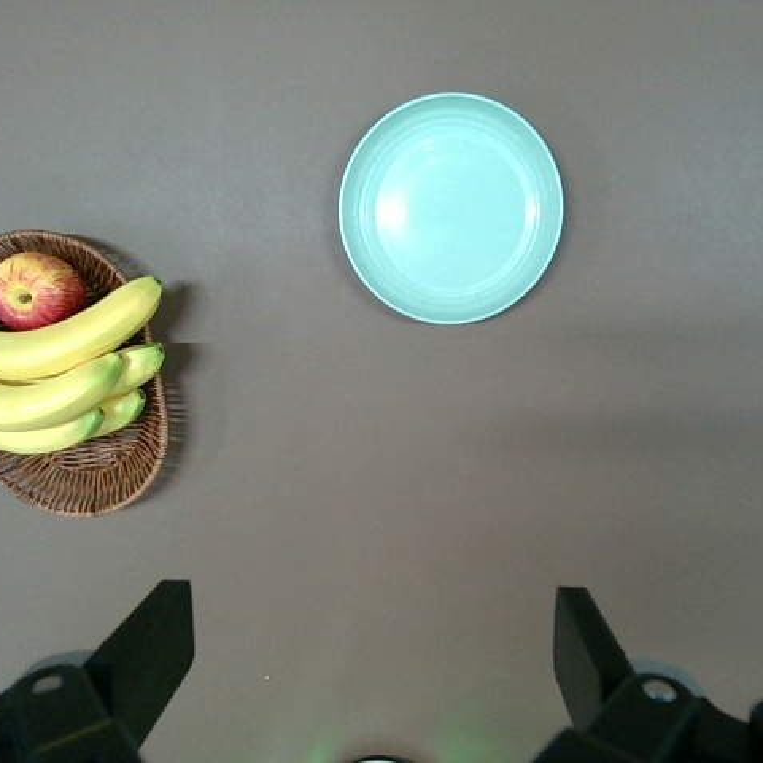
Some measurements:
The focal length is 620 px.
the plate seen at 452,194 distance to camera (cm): 56.0
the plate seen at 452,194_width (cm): 19.8
